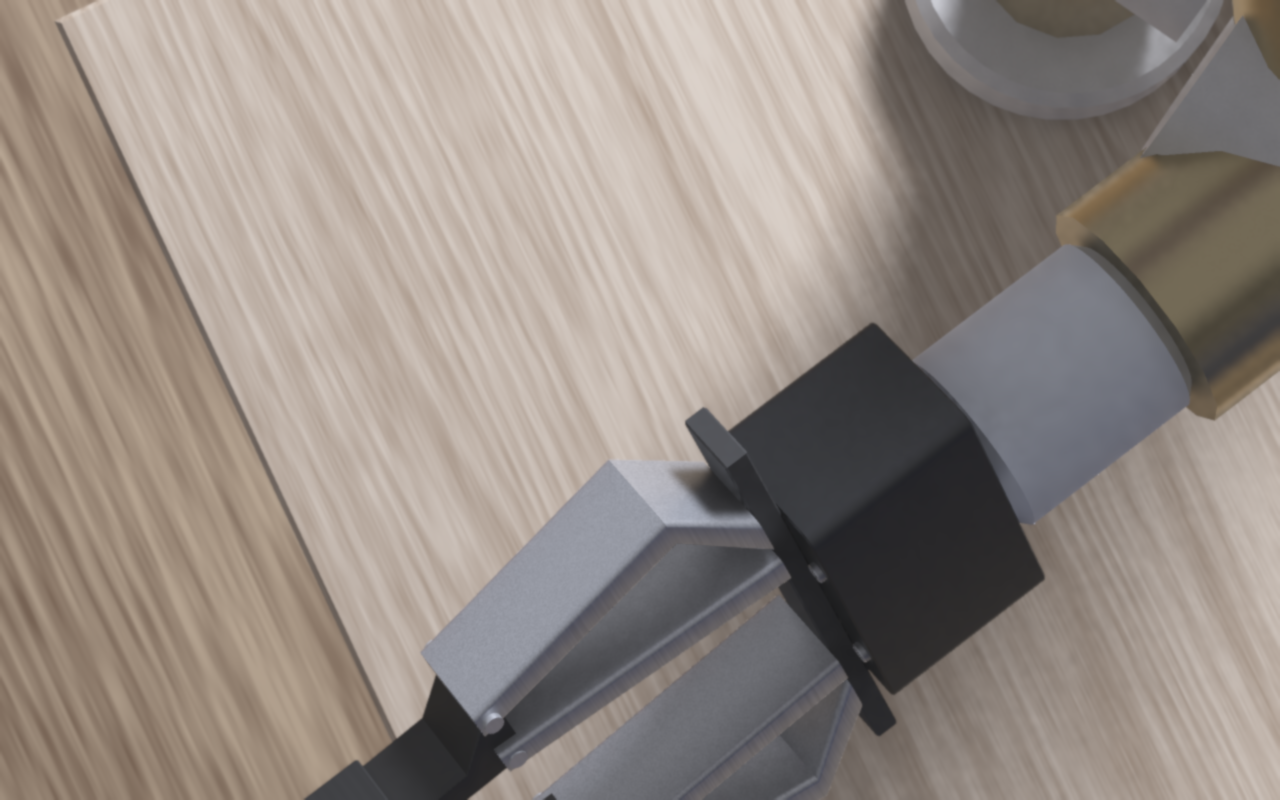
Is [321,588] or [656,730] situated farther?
[321,588]

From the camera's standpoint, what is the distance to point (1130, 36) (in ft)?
4.329

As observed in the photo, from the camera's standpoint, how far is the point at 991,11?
4.330 ft

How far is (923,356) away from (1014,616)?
37.4 cm

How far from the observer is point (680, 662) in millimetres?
1340

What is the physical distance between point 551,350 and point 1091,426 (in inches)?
15.82

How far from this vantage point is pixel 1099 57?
1319mm

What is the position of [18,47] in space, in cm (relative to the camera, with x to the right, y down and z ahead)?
(-33.1, -18.7, 230.5)

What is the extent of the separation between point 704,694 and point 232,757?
51.56 inches

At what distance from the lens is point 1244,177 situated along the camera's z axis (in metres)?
0.966

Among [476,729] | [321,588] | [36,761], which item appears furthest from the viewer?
[36,761]

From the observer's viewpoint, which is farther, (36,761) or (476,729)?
(36,761)

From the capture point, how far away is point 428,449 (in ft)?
4.413

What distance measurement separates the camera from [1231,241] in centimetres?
96.3

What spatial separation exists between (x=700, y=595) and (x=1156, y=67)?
420mm

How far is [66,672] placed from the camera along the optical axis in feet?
7.483

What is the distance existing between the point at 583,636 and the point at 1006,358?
0.117m

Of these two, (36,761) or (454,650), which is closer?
(454,650)

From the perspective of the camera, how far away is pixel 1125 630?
1341 millimetres

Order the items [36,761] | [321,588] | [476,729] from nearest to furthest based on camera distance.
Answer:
[476,729]
[321,588]
[36,761]

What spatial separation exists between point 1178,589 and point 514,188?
24.1cm

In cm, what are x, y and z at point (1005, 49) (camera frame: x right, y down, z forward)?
(11.1, -10.7, 131.9)

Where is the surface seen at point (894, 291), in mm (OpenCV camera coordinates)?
(79, -34, 1349)
